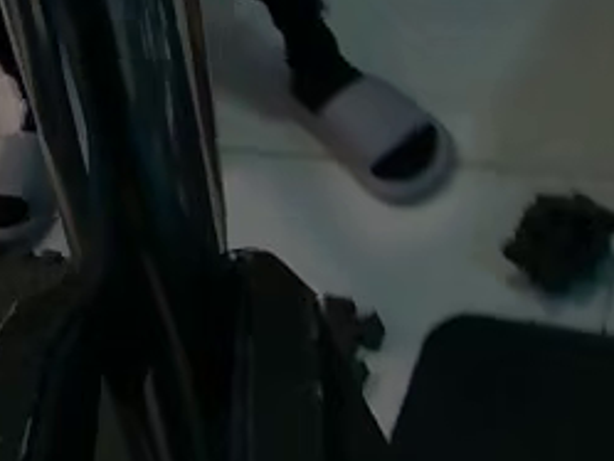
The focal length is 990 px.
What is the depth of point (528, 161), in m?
0.936
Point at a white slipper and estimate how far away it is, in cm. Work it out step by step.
Position in the image: (366, 117)
Edges: (340, 90), (435, 190)
Apparent span = sqrt((435 - 340)^2 + (190 - 90)^2) = 138 px
Physical span ≈ 13.9 cm
Distance from the camera = focal length * physical span / apparent span = 990 * 13.9 / 138 = 99.7 cm
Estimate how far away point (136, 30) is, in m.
0.090
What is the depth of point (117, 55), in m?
0.090
